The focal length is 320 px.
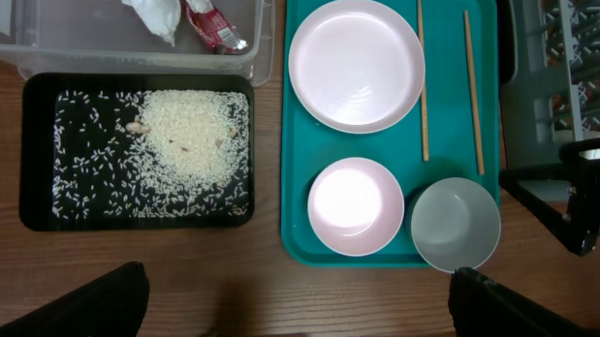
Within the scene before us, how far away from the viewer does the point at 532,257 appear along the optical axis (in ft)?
1.48

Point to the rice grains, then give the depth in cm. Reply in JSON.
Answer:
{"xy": [188, 134], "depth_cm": 41.1}

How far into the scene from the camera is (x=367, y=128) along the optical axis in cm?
42.4

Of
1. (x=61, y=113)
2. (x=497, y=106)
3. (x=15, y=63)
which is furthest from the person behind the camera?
(x=497, y=106)

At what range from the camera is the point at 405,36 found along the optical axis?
43.3cm

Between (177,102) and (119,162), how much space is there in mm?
107

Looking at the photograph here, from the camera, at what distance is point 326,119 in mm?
421

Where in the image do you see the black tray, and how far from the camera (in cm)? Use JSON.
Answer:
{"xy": [38, 148], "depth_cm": 38.3}

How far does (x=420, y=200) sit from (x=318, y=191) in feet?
0.47

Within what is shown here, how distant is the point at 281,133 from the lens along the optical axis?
429 millimetres

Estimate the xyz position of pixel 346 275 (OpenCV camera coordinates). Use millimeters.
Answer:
(63, 146, 428)

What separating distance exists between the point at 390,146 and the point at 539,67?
0.692 ft

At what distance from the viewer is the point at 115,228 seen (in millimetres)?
399

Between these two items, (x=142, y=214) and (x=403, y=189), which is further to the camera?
(x=403, y=189)

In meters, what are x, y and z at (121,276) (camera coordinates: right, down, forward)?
(-0.047, 0.028, 0.082)

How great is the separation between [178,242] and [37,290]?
181 mm

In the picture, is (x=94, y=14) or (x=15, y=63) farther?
(x=94, y=14)

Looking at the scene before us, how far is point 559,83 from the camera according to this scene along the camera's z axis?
37.2 centimetres

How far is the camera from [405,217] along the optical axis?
0.42 meters
